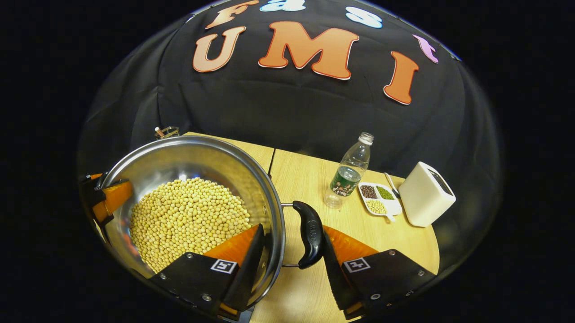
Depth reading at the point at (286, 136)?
~63.0 cm
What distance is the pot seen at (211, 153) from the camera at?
~19.4 cm
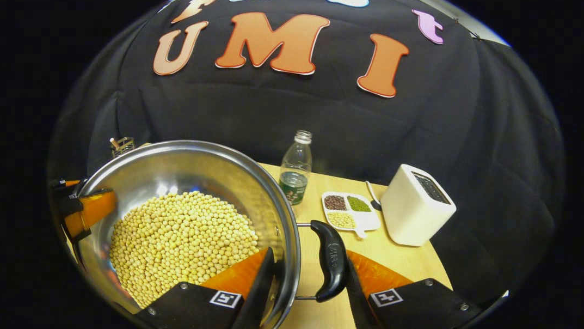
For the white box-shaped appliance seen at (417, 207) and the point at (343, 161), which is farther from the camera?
the point at (343, 161)
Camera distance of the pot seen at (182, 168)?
~21.4 cm
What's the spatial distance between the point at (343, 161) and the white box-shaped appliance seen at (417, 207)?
~42.6 cm
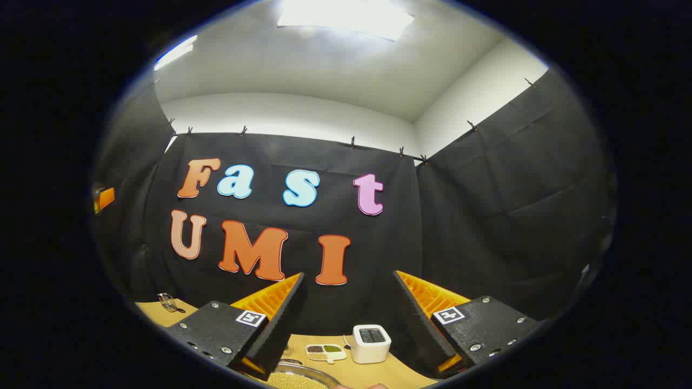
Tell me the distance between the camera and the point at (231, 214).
~78.1 cm
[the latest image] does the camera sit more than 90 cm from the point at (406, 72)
yes
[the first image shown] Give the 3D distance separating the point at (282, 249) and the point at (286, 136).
~57.7 cm
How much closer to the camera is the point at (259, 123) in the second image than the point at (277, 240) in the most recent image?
17.1 cm
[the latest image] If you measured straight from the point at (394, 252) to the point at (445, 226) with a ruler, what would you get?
~38.4 cm
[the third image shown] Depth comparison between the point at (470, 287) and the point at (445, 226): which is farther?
the point at (445, 226)
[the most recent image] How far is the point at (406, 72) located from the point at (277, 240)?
~267.7 cm
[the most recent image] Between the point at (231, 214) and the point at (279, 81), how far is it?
~234.0 cm
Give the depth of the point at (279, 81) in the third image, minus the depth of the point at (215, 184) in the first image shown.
161.5 cm
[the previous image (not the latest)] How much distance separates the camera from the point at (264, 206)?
~17.7 cm
